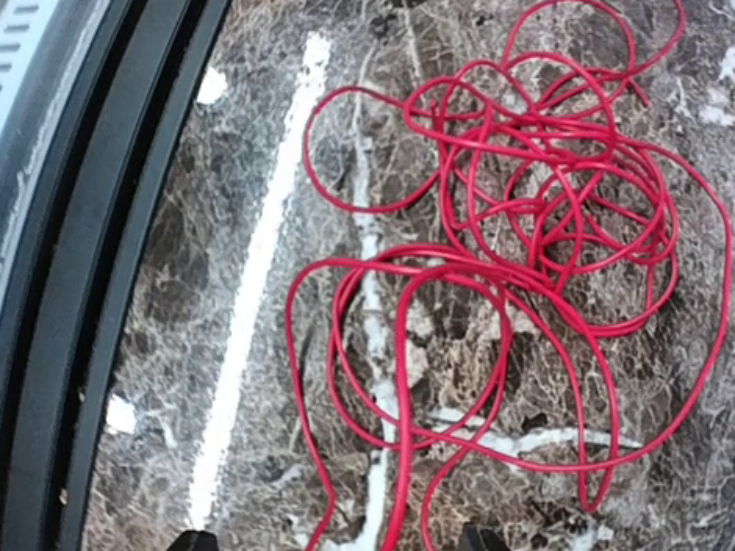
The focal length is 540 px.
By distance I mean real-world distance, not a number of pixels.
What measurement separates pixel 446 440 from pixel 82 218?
15.1cm

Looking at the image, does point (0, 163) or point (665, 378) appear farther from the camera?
point (0, 163)

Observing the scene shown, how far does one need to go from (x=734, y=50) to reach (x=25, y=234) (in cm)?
29.6

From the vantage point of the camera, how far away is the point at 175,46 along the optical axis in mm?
190

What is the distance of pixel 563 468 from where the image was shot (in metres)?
0.153

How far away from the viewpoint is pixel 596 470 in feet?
0.508

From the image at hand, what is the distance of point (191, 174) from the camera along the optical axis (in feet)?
0.589

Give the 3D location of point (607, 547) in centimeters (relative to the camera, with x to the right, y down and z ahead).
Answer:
(8.1, 8.9, 15.0)

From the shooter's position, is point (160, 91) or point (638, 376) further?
point (160, 91)

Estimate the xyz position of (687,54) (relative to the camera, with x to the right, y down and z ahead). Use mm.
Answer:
(127, -87, 174)

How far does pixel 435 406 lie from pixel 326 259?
0.190 ft

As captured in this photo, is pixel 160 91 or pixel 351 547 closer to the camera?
pixel 351 547

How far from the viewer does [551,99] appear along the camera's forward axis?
17.5 cm

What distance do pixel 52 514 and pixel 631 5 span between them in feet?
0.989

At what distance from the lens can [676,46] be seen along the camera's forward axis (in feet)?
0.574

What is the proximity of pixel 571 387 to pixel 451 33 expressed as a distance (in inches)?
5.09

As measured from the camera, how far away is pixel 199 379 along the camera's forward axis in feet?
0.552

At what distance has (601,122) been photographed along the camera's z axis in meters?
0.171

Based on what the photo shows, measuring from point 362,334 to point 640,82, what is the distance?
0.137m

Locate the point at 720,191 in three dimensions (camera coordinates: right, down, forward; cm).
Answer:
(12.9, -3.1, 16.5)

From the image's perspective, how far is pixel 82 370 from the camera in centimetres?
17.8
